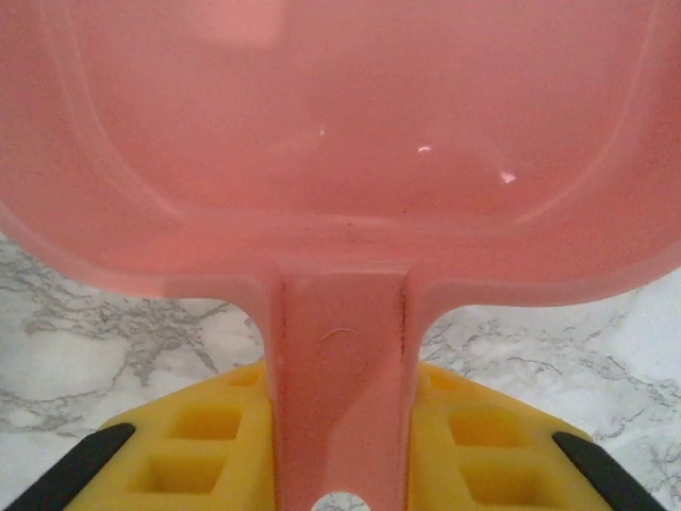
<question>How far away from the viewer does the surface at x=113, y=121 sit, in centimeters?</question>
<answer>9.1</answer>
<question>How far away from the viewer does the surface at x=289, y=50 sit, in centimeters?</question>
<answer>8.7</answer>
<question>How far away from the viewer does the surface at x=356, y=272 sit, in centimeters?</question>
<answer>6.8</answer>
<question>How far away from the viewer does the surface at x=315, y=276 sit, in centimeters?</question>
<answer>6.8</answer>
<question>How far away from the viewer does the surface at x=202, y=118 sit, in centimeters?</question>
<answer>9.1</answer>
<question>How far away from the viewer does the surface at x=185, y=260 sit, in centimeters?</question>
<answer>7.4</answer>
